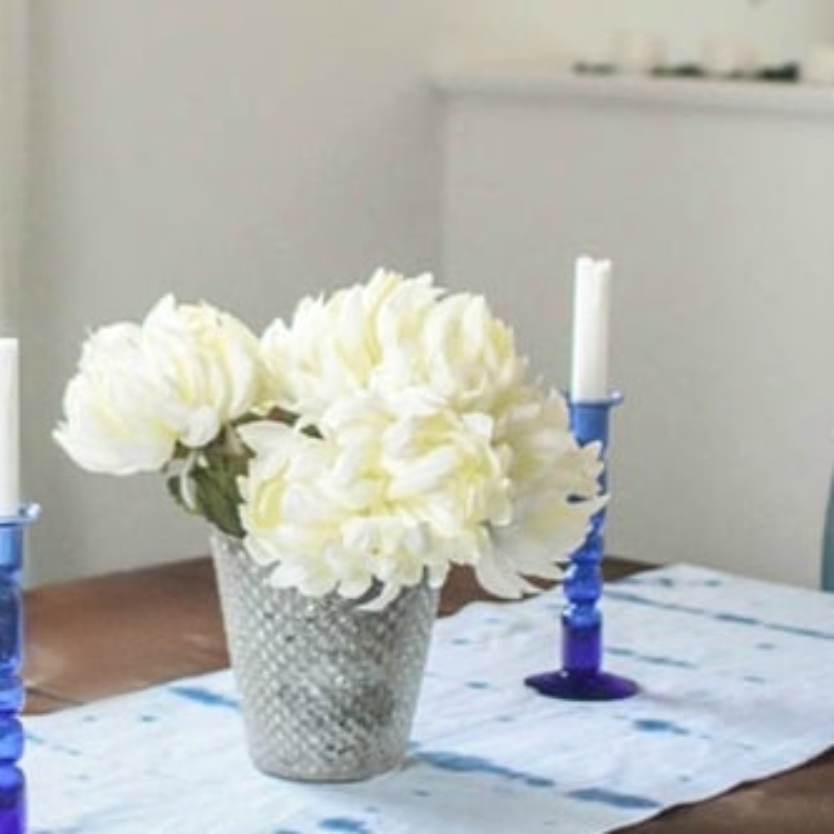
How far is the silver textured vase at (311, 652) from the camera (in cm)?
204.1
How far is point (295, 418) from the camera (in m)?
1.971
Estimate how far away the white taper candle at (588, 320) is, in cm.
232.2
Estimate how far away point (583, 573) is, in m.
2.342
